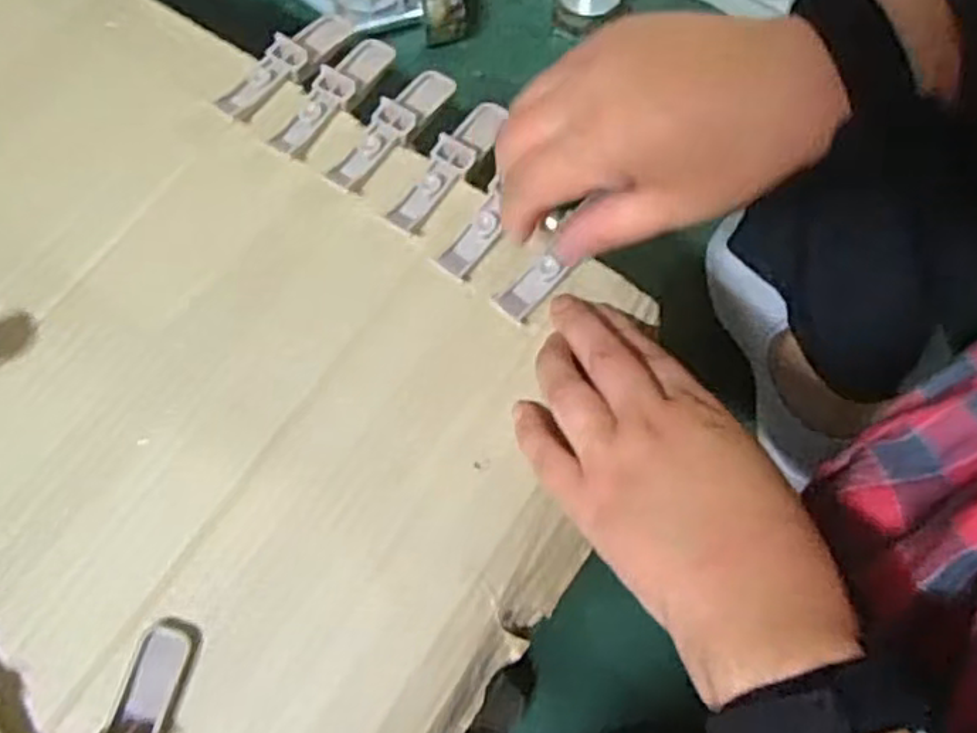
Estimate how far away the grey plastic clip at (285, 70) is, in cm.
42.9
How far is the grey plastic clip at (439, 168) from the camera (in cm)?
40.7
